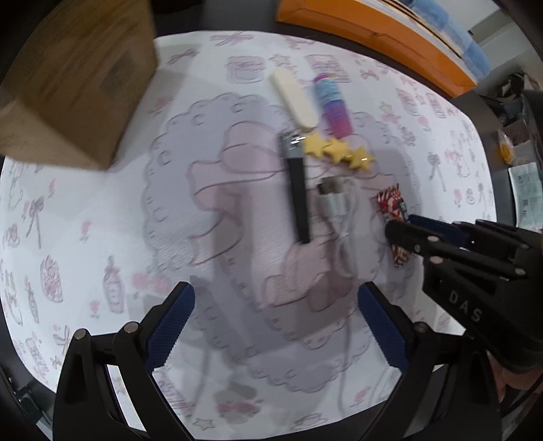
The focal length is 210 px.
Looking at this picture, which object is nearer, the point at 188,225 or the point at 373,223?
the point at 188,225

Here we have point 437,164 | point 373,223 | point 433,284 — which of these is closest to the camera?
point 433,284

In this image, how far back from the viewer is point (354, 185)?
0.488 feet

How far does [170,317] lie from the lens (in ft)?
0.267

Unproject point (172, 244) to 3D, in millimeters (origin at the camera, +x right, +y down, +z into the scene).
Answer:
(-65, 12, 119)

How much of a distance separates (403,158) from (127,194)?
23.2cm

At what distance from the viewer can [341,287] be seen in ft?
0.460

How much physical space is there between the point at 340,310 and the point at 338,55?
0.248m

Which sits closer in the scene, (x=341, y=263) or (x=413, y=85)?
(x=341, y=263)

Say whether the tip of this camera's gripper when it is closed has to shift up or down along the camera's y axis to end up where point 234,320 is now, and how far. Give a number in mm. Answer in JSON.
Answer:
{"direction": "down", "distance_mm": 27}

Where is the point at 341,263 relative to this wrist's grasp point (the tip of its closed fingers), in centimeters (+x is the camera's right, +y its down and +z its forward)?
(4.7, -0.7, 1.1)

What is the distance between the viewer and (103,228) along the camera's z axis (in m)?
0.107

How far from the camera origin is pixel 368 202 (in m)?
0.151

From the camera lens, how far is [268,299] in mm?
129

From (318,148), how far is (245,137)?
5.2cm

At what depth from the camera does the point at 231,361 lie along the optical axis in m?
0.119

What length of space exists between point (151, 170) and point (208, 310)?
0.327 ft

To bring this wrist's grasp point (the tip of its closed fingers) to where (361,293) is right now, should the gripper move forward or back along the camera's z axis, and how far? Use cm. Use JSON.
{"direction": "back", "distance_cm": 2.4}

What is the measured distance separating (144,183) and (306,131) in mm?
120

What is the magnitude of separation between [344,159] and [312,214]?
1.93 inches

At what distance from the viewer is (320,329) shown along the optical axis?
135 mm

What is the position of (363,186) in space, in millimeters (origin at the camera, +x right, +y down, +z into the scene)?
(68, -29, 151)

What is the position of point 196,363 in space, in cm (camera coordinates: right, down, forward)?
(-5.6, 9.7, 11.4)

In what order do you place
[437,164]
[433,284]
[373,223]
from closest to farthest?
[433,284] < [373,223] < [437,164]

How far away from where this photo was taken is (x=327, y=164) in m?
0.145

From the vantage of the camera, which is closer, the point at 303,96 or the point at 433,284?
the point at 433,284

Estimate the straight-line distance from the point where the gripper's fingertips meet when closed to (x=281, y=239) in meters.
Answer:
0.025
